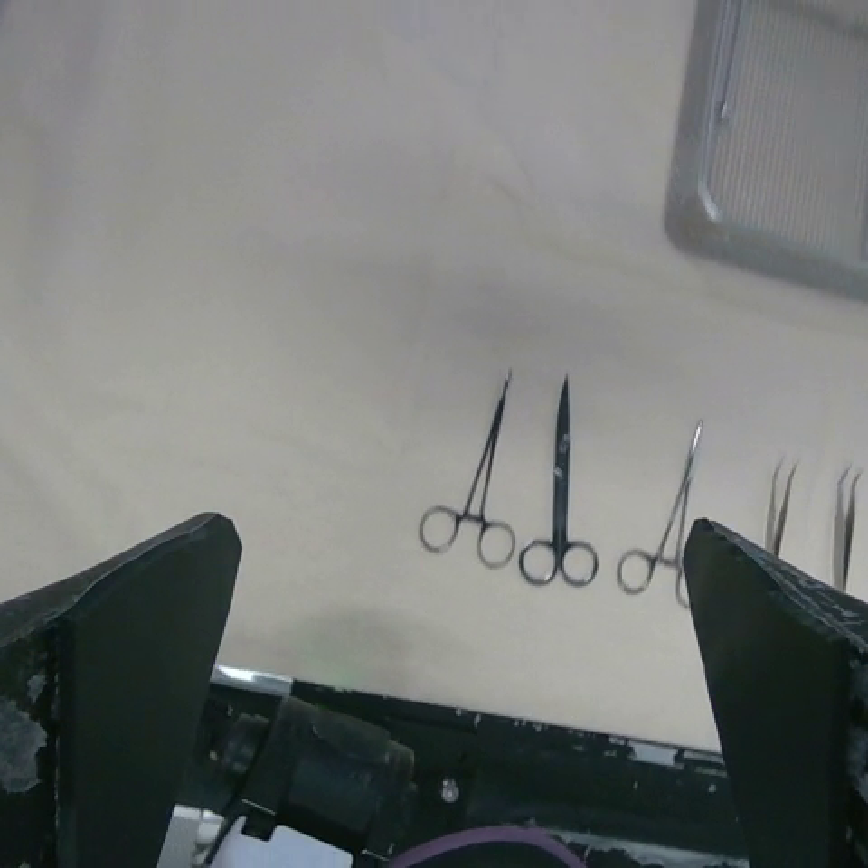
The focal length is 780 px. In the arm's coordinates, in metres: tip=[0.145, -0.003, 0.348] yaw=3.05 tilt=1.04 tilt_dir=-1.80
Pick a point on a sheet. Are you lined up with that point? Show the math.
Sheet: at (292, 212)
Spot straight below the gripper: (352, 538)
Gap right in the image ≈ -0.046 m
Gap up in the image ≈ 0.204 m
Image right, in the arm's axes = (cos(yaw), sin(yaw)) = (cos(3.05), sin(3.05)) = (-0.996, 0.091)
Image up, in the arm's axes = (-sin(yaw), cos(yaw)) = (-0.091, -0.996)
Move = gap right × image right + gap up × image up = -0.046 × (-0.996, 0.091) + 0.204 × (-0.091, -0.996) = (0.027, -0.207) m
Goal = tip + move = (0.145, -0.003) + (0.027, -0.207) = (0.172, -0.210) m
Distance to move = √(0.027² + (-0.207)²) = 0.209 m
Lined up (within 0.02 m)? 0.209 ≥ 0.02, so no
